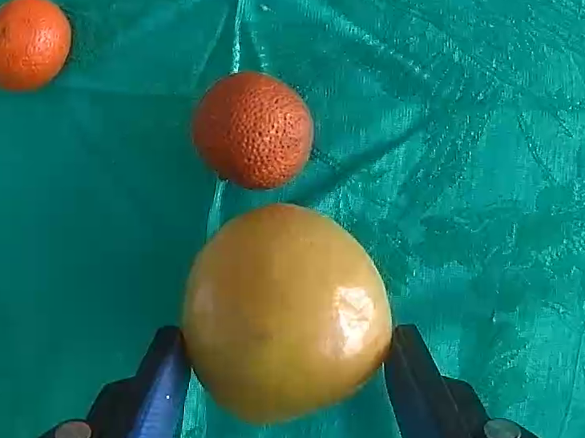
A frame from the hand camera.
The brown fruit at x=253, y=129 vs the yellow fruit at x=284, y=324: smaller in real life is the brown fruit.
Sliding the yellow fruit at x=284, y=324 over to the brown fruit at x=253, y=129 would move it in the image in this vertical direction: up.
